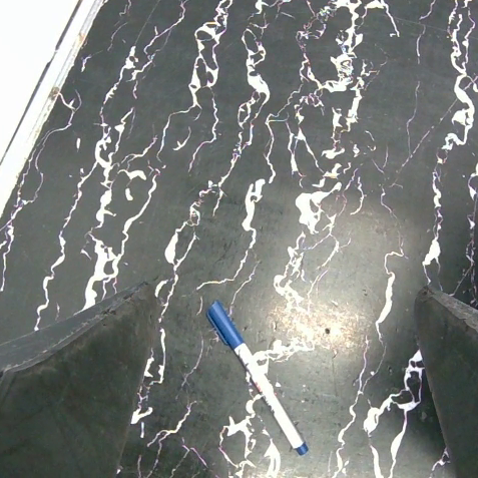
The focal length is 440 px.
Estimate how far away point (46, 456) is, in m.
0.083
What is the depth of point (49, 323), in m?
0.352
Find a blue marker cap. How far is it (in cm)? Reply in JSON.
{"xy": [219, 320], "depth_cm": 36.1}
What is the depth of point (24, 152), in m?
0.387
